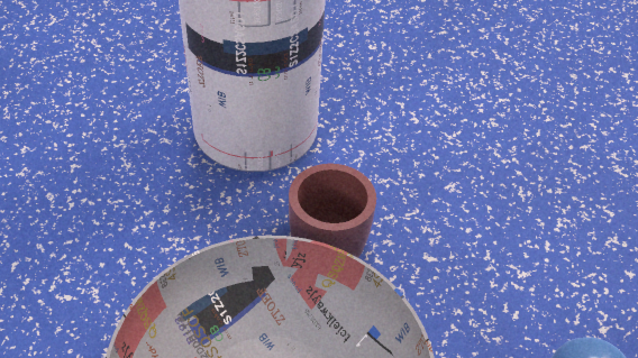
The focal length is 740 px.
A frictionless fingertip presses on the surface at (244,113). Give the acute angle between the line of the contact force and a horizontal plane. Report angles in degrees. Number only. 0
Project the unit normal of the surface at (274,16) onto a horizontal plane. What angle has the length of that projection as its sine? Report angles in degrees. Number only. 90
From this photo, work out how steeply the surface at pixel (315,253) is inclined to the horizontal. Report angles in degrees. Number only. 77
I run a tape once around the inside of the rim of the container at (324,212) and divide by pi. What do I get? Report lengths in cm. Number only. 3.1
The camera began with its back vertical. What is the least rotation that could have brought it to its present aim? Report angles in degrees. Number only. 48
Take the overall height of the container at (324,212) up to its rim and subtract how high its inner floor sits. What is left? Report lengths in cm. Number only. 2.9
